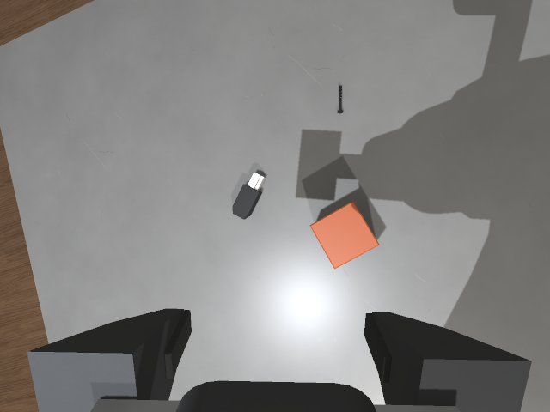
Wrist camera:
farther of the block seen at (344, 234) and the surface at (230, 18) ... the surface at (230, 18)
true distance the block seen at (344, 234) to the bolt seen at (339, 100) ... 13.3 cm
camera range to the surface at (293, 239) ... 35.0 cm
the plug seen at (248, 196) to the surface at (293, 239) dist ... 6.1 cm
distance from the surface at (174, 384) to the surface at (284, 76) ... 34.1 cm
